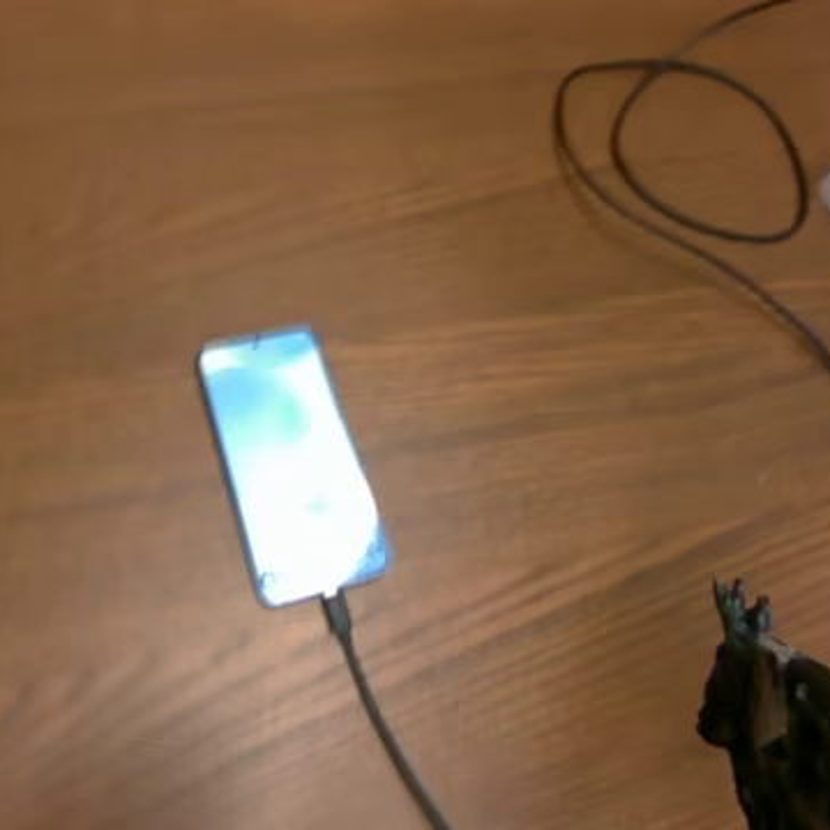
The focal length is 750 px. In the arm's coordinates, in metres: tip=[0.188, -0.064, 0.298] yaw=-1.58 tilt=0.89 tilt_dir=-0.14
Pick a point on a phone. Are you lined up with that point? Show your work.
Phone: pixel (319, 552)
Going straight down, the gripper lands at: (213, 734)
Error right in the picture ≈ 0.052 m
Error up in the picture ≈ 0.093 m
Picture right, in the arm's axes = (cos(yaw), sin(yaw)) = (cos(-1.58), sin(-1.58)) = (-0.009, -1.000)
Picture up, in the arm's axes = (-sin(yaw), cos(yaw)) = (1.000, -0.009)
Move = error right × picture right + error up × picture up = 0.052 × (-0.009, -1.000) + 0.093 × (1.000, -0.009) = (0.093, -0.053) m
Goal = tip + move = (0.188, -0.064) + (0.093, -0.053) = (0.281, -0.117) m
Distance to move = √(0.093² + (-0.053)²) = 0.107 m
Lined up (within 0.02 m)? 0.107 ≥ 0.02, so no
